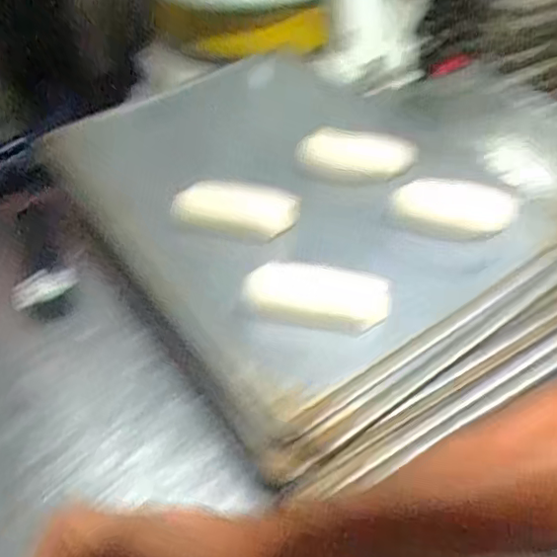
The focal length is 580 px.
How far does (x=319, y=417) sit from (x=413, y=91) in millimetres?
580

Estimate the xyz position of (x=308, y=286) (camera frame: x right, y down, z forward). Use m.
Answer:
(0.023, 0.006, 0.445)

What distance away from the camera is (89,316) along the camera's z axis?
529mm

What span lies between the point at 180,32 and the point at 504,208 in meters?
0.603

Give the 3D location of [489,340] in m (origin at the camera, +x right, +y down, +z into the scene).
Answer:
(0.161, 0.047, 0.446)

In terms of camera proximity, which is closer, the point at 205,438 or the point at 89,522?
the point at 89,522

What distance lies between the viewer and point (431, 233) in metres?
0.502

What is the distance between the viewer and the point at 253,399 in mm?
399

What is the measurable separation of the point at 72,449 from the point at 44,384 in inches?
2.74

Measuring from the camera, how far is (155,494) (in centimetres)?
44.8

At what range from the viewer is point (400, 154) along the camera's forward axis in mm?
551

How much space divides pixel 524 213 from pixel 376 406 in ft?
0.741

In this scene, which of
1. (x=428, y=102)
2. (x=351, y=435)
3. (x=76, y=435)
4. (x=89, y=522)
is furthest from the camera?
(x=428, y=102)

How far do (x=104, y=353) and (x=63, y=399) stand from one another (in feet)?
0.168

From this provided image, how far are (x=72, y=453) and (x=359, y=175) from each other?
0.354m

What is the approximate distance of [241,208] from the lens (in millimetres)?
507

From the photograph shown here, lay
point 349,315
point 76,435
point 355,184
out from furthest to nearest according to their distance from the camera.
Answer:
point 355,184 > point 76,435 > point 349,315

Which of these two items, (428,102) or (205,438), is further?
(428,102)

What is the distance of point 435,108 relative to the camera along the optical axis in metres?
0.834

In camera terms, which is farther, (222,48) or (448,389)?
(222,48)

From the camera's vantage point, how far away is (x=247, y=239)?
513 millimetres

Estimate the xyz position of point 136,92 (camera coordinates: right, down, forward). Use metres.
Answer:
(-0.236, -0.310, 0.973)

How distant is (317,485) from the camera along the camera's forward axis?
0.389 m
